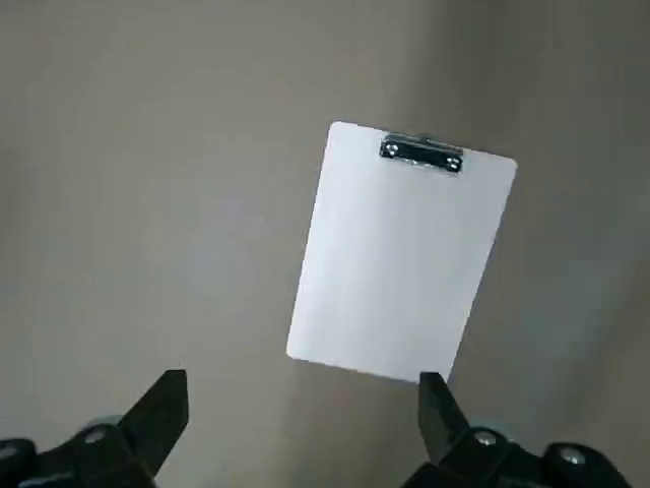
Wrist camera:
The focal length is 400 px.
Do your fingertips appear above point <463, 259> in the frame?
no
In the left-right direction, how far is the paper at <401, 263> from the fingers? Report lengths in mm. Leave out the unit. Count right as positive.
96
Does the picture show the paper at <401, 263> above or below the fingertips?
above
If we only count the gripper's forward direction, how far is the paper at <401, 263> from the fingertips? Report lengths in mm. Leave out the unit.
343
